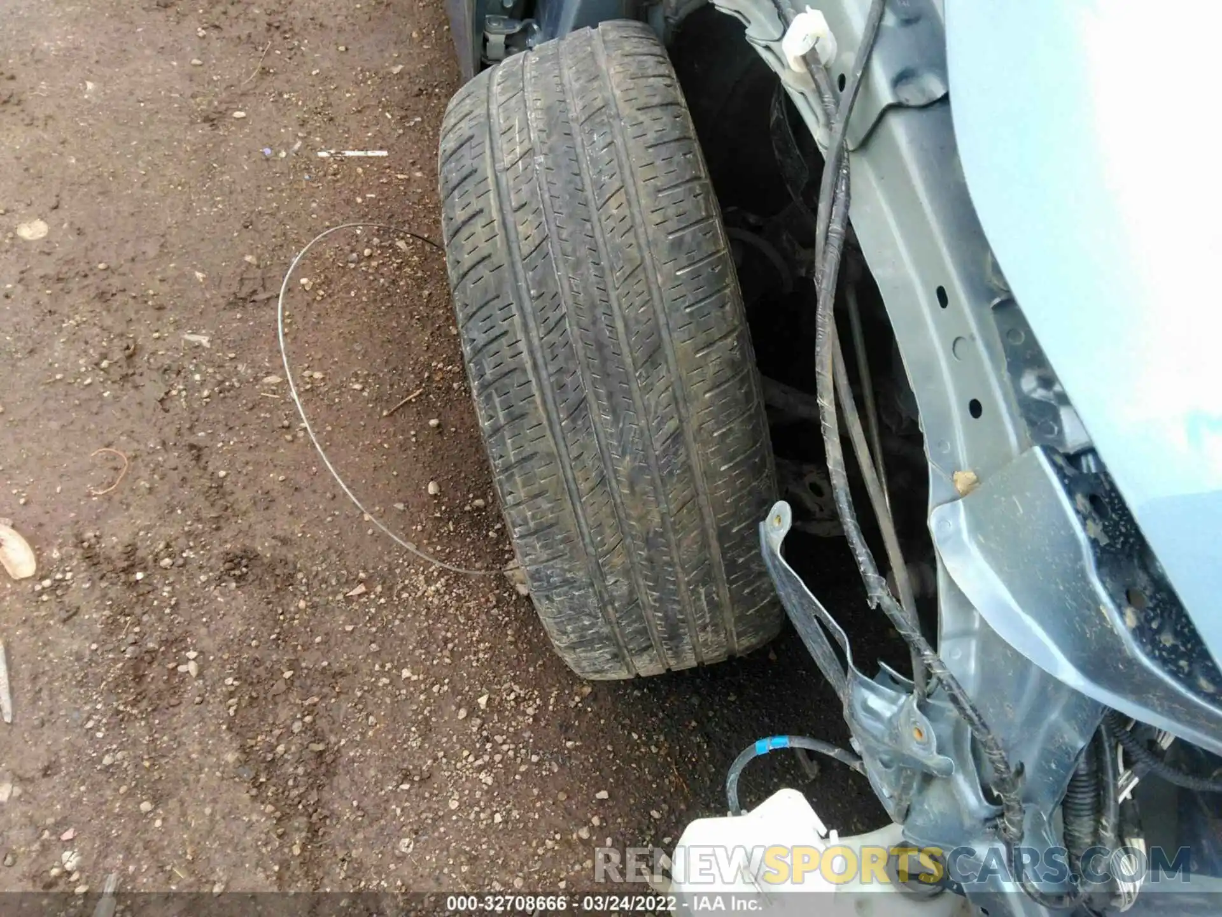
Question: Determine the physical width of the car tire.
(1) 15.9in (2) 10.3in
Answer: (2) 10.3in

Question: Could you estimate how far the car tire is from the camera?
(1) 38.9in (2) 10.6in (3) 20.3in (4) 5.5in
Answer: (1) 38.9in

